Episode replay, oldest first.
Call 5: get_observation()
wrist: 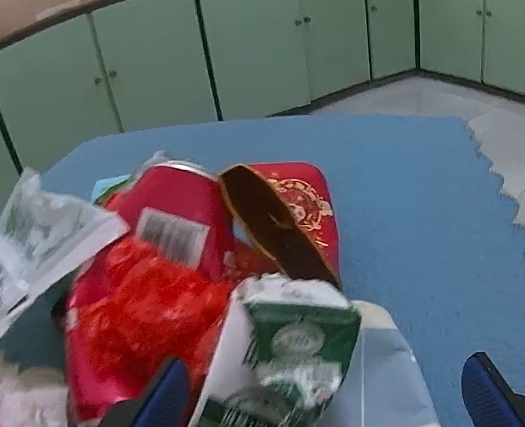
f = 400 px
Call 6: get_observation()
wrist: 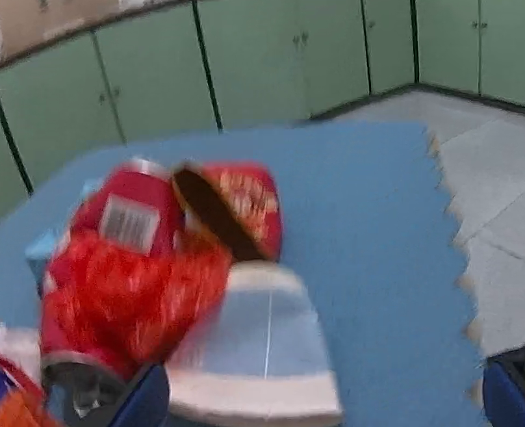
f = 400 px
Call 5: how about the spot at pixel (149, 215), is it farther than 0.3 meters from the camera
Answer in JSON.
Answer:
{"value": false}
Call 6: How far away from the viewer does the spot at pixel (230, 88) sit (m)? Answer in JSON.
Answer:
{"value_m": 1.728}
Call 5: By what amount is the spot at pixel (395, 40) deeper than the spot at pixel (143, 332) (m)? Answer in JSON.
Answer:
{"value_m": 1.945}
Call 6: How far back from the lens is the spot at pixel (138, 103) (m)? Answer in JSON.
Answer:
{"value_m": 1.549}
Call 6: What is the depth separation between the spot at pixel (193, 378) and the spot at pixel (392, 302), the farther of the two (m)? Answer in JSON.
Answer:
{"value_m": 0.041}
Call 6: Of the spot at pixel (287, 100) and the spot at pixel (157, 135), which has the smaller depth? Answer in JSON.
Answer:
{"value": "spot at pixel (157, 135)"}
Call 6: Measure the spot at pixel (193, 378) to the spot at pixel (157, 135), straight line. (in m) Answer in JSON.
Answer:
{"value_m": 1.583}
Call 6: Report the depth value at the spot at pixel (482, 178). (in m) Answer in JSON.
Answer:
{"value_m": 1.286}
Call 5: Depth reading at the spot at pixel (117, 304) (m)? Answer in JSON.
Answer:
{"value_m": 0.150}
